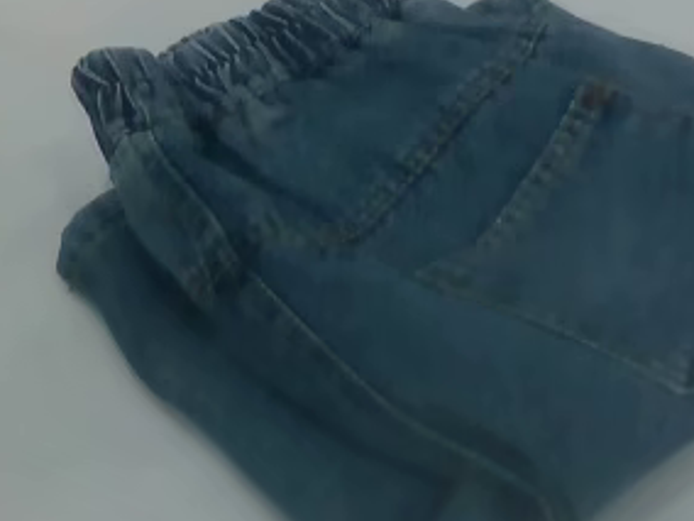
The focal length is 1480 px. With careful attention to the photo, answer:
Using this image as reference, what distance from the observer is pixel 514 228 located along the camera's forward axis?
51.6 cm

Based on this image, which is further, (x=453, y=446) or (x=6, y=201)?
(x=6, y=201)

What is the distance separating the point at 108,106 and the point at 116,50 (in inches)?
0.91

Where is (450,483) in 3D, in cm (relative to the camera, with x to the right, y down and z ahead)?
(3.1, 6.7, 44.3)

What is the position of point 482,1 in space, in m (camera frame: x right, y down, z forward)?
(0.055, -0.104, 0.619)

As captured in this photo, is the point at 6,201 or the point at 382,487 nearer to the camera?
the point at 382,487

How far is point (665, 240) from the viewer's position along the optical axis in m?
0.512

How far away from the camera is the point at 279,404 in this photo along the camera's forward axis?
1.585 ft

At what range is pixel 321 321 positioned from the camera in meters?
0.479

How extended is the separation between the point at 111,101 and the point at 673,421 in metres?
0.226

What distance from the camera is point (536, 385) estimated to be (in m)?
0.460

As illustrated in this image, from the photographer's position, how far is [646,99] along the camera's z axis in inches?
22.05

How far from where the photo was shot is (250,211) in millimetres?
500

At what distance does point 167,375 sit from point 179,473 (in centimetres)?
3.5

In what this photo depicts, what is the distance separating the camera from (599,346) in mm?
475

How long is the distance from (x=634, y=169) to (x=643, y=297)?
0.060m

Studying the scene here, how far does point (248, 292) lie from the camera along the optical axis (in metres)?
0.492

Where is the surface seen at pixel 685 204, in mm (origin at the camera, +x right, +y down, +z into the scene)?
(117, -19, 524)

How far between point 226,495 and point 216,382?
0.129 feet

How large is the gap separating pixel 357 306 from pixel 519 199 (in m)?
0.081
